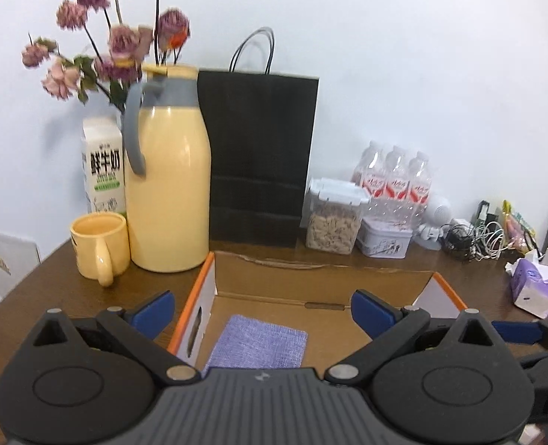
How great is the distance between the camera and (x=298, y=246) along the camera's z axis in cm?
55.6

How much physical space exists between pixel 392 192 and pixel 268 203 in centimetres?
28.7

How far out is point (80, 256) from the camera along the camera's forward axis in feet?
1.10

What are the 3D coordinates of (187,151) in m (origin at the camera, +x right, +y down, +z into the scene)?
(-0.120, -0.099, 0.366)

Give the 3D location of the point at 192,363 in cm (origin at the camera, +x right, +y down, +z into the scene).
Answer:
(-8.1, 14.1, 24.3)

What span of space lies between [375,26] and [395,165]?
335mm

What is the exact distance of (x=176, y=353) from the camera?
0.648ft

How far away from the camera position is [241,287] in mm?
370

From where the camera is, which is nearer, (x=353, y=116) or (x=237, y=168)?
(x=237, y=168)

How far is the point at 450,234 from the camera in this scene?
628mm

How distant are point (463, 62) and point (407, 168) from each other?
350 mm

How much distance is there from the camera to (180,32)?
1.021 feet

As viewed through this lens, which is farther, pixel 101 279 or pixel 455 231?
pixel 455 231

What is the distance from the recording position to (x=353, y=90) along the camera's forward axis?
549 millimetres

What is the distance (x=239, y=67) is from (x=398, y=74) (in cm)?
36.4

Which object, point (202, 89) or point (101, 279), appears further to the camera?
point (202, 89)

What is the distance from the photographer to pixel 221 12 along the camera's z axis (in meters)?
0.47
